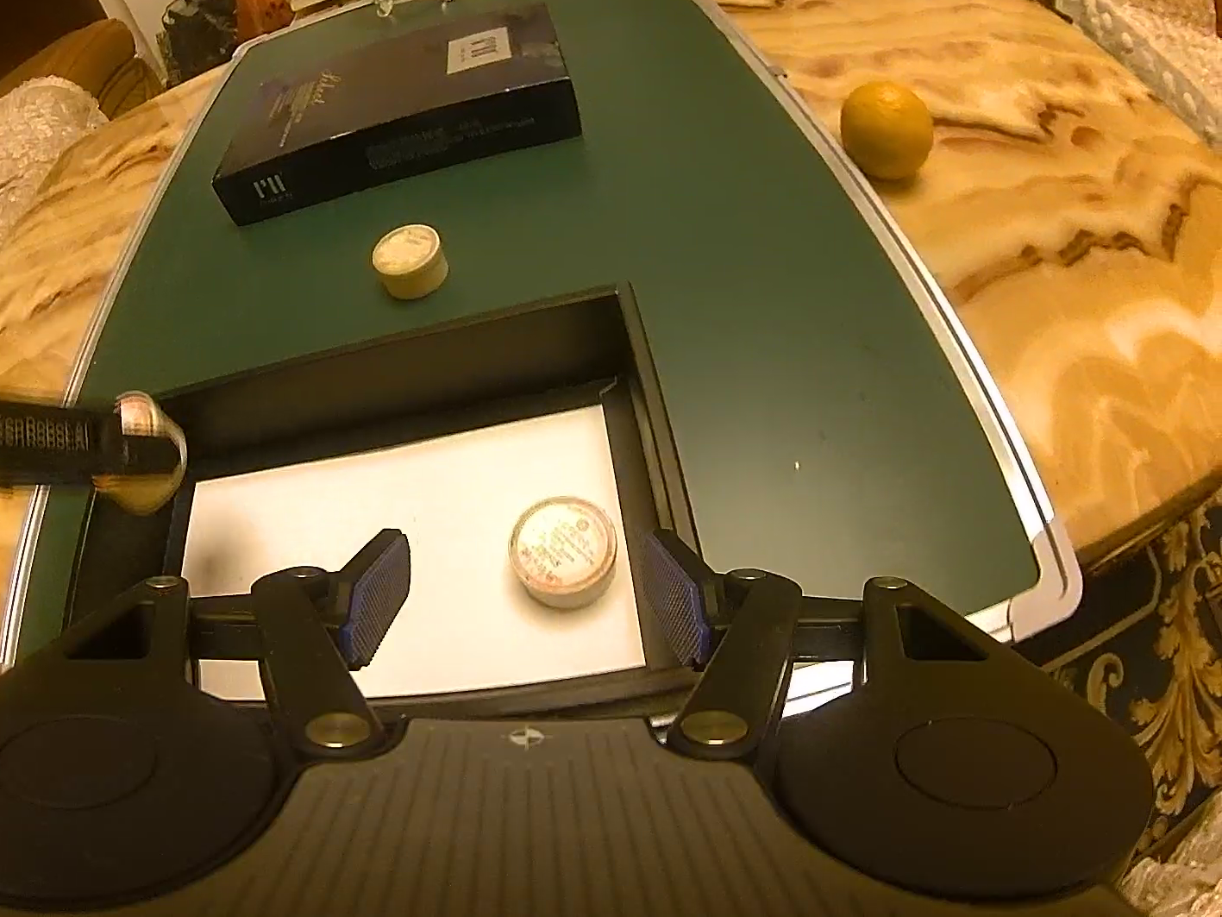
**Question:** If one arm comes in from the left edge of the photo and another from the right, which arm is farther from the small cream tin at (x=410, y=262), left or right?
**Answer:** Right

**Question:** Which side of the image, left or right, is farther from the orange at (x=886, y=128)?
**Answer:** Left

